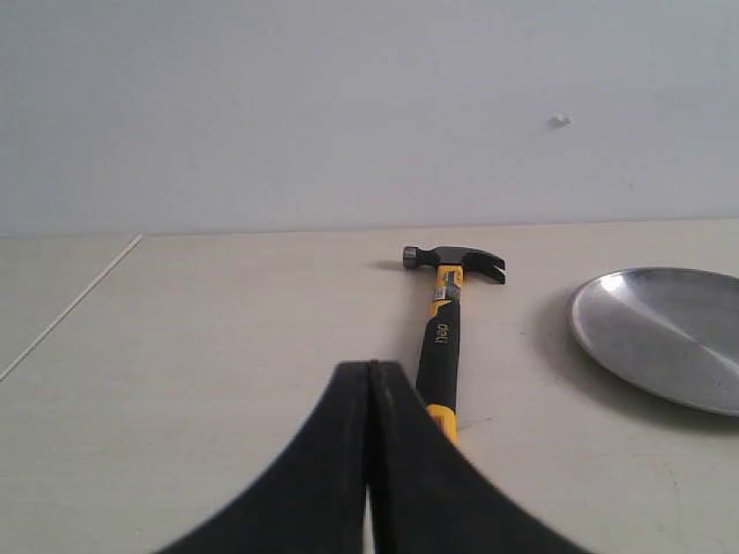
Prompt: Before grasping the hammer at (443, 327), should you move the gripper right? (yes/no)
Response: yes

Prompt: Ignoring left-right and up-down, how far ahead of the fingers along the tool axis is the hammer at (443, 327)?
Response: ~30.4 centimetres

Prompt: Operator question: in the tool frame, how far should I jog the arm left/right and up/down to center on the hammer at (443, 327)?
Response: 6.0 centimetres right; 14.5 centimetres down

